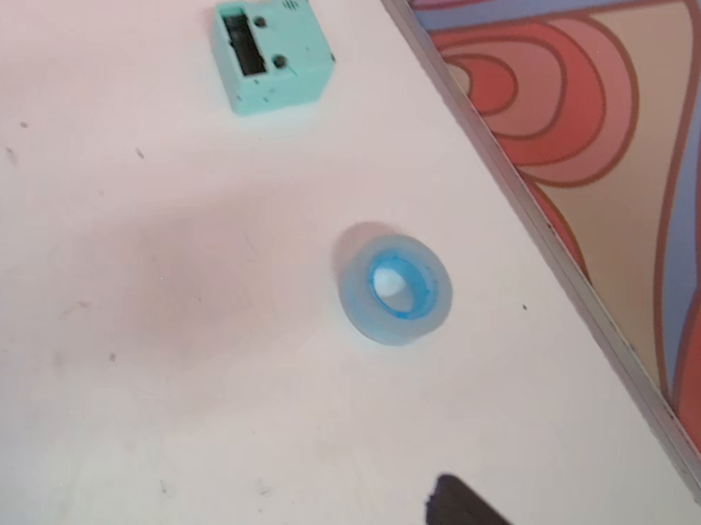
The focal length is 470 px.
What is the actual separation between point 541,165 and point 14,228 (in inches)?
13.77

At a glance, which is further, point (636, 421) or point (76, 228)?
point (636, 421)

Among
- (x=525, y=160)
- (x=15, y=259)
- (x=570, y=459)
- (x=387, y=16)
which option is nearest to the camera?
(x=15, y=259)

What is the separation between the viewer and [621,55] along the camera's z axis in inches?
12.59

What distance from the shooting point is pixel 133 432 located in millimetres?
202

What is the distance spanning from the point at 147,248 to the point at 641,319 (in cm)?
30.4

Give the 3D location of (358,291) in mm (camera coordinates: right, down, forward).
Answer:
(2, 14, 249)

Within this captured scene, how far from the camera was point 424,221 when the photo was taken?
0.300 m

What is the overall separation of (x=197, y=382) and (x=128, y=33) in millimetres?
217

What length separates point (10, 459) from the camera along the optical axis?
0.178 metres

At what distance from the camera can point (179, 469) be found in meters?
0.205

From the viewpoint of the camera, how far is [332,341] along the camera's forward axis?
0.831 ft

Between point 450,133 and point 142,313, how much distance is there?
0.221 meters

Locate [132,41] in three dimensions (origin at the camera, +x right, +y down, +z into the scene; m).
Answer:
(-0.140, -0.137, 0.277)

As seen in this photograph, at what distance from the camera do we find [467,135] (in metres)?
0.335

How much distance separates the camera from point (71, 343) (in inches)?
8.00

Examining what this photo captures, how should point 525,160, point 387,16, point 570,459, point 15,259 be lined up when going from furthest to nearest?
point 525,160
point 387,16
point 570,459
point 15,259

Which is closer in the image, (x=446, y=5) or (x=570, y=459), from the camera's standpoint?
(x=570, y=459)

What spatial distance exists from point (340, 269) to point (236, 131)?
10.0cm

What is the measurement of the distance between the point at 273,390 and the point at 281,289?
49 mm

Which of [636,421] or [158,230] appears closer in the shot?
[158,230]

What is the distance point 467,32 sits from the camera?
40.0 centimetres

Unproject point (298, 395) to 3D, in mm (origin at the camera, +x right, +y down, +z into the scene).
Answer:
(-27, 61, 237)
